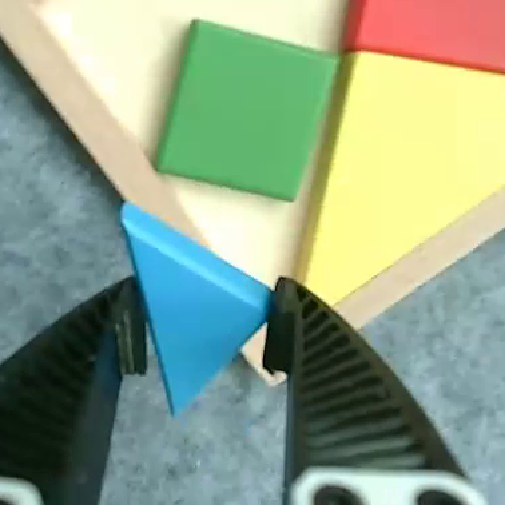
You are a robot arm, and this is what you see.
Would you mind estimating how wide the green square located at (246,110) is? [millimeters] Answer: Something like 35 mm.
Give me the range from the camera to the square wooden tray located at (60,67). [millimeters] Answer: It's about 136 mm away.
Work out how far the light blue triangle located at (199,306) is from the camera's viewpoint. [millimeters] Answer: Somewhere near 112 mm.
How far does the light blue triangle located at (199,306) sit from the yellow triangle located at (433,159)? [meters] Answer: The distance is about 0.071 m.
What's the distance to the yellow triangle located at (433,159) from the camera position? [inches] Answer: The yellow triangle located at (433,159) sits about 5.7 in away.
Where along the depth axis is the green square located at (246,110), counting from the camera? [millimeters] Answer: 138 mm.
